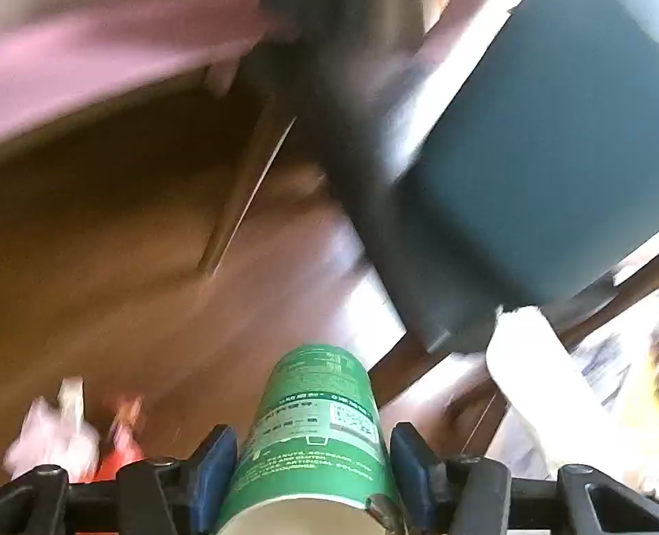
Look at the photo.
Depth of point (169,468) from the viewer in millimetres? 95 mm
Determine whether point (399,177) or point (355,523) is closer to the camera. point (355,523)
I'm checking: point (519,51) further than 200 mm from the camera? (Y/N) Y
